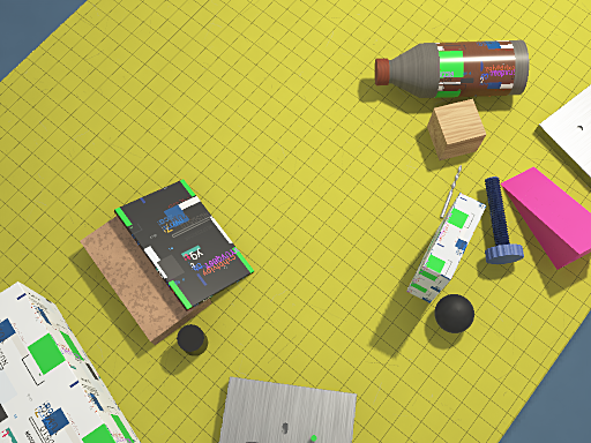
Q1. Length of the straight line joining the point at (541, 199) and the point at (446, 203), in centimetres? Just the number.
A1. 10.0

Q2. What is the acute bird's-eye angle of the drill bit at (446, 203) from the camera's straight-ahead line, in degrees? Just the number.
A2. 23

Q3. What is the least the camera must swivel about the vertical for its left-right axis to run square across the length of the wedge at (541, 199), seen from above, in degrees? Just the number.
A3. 27

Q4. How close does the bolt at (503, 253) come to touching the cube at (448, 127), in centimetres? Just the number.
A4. 4.1

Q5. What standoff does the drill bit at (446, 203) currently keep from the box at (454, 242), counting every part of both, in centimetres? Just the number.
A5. 1.0

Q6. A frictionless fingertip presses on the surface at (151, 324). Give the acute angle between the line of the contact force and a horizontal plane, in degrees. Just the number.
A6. 90

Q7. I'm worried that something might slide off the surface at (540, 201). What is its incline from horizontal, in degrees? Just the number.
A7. 29

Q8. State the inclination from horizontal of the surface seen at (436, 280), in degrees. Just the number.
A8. 90

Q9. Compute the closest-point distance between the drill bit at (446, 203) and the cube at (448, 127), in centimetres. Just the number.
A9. 1.2

